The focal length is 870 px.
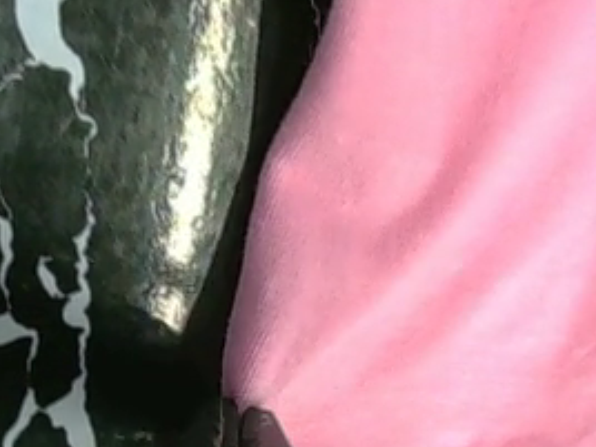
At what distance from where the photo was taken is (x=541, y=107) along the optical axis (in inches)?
6.74

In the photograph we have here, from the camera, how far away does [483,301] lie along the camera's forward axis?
7.02 inches

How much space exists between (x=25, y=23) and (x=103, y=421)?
63 millimetres

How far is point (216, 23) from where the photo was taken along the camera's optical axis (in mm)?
126

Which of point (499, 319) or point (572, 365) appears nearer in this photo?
point (499, 319)

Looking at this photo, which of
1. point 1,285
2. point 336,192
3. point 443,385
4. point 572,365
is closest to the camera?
point 1,285

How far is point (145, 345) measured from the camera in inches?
5.41

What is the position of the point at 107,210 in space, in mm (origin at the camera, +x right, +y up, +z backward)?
(-28, 2, -125)

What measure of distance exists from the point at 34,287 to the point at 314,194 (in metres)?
0.048

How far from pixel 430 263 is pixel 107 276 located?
6.4 cm

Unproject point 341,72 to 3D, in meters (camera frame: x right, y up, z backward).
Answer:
(0.007, 0.023, -0.139)

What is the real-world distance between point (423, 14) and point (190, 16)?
43mm

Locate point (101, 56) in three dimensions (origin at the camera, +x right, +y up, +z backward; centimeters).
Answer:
(-2.6, 2.2, -11.7)

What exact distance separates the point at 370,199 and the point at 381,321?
0.024 meters

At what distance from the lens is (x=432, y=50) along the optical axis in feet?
0.493

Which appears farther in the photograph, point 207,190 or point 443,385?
point 443,385

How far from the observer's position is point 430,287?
167mm

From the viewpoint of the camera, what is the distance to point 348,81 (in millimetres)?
141

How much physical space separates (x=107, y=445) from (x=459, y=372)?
0.077m

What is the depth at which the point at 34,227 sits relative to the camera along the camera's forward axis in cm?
11.9

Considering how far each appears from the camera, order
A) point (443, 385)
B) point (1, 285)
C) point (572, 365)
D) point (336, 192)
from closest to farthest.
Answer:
point (1, 285) < point (336, 192) < point (443, 385) < point (572, 365)

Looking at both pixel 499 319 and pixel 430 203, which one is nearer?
pixel 430 203

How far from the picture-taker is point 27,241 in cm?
11.9
